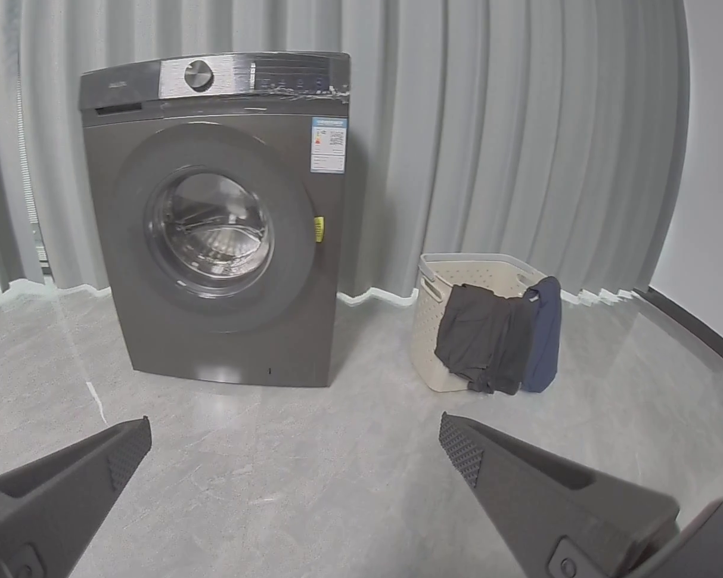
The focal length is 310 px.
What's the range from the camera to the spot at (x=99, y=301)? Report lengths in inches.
Somewhere near 41.4 in.
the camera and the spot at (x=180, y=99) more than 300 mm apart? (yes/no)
yes
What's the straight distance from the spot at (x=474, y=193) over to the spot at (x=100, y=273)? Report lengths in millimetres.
Around 1707 mm.
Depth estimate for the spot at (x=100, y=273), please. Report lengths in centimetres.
The depth is 106.5 cm.
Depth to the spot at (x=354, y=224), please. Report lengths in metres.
Its depth is about 1.217 m.
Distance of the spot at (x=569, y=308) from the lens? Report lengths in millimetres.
I'd estimate 1568 mm.
